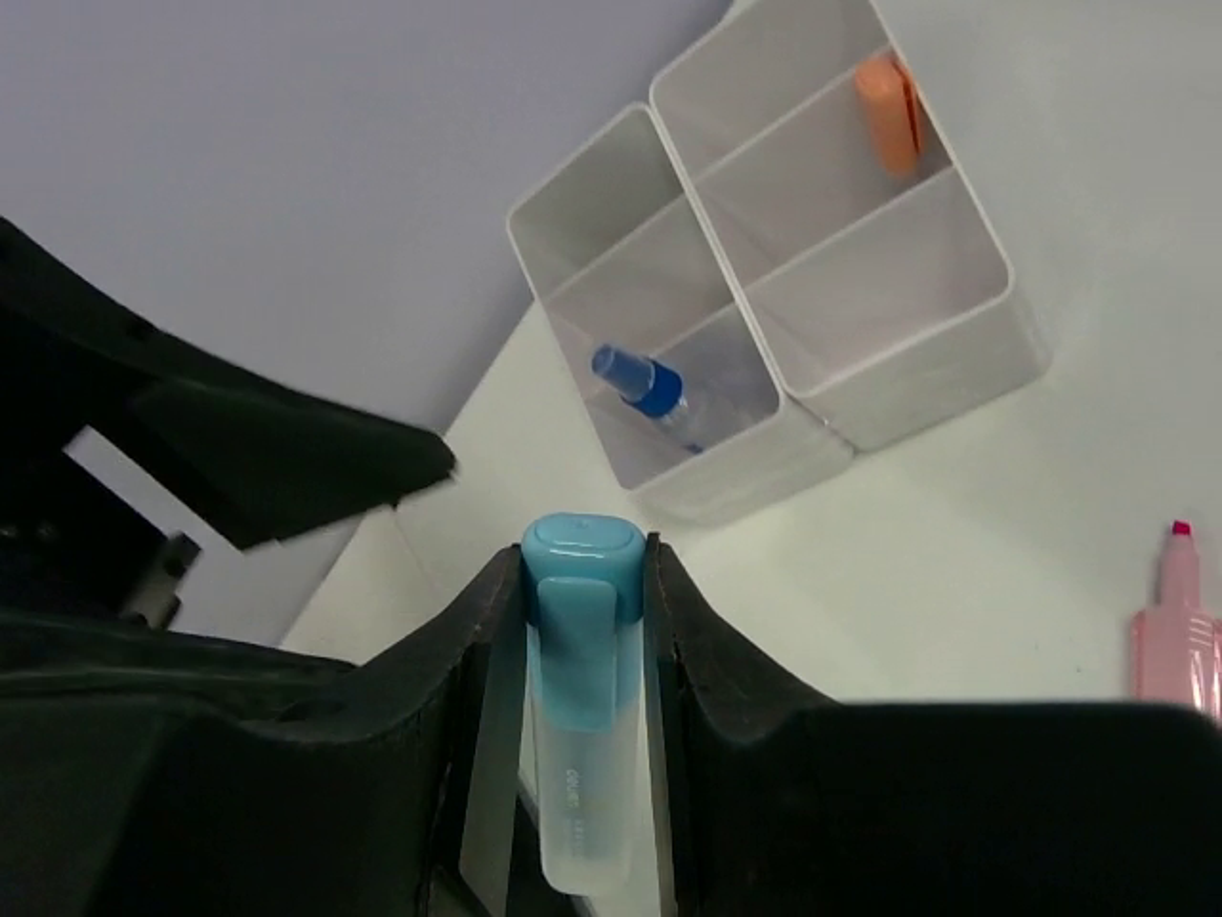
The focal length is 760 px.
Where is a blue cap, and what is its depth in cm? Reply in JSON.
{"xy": [652, 386], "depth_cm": 31.2}
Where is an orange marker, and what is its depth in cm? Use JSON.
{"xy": [884, 85], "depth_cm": 27.6}
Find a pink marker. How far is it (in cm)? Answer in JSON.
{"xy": [1177, 648], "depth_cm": 25.1}
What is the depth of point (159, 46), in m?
0.41
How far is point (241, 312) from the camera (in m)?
0.50
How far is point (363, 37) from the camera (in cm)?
45.6
